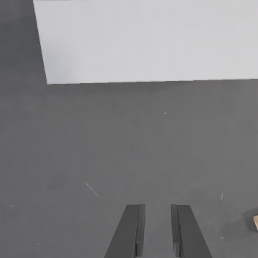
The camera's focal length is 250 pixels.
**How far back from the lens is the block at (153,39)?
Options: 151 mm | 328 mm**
151 mm

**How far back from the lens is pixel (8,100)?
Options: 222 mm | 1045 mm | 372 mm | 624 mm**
222 mm

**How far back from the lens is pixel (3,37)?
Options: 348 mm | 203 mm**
203 mm

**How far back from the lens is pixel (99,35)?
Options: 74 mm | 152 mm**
152 mm

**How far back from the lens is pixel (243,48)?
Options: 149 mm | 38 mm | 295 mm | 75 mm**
149 mm

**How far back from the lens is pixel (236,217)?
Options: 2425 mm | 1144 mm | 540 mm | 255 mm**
255 mm

